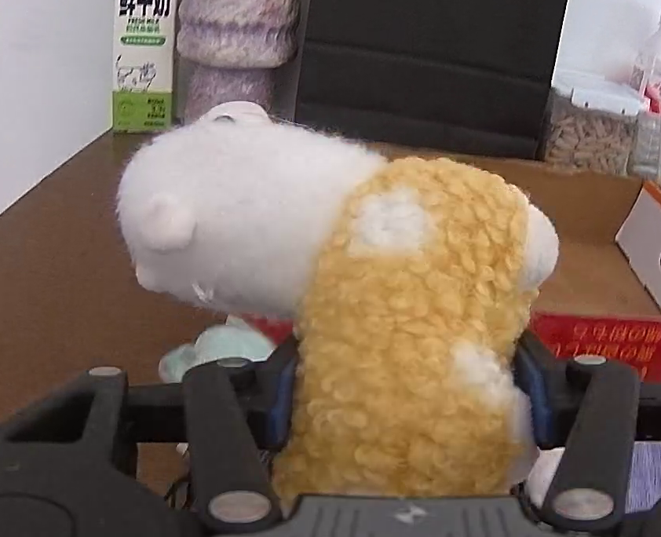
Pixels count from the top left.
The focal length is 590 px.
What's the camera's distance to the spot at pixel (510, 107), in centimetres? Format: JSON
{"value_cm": 56.2}

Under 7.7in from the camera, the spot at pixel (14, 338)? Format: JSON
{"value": false}

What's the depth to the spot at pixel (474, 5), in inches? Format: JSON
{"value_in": 20.4}

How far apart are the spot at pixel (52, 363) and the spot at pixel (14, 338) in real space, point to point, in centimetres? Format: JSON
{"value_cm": 3.9}

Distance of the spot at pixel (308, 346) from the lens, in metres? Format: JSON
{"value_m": 0.126}

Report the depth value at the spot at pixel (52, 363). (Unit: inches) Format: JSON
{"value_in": 12.9}

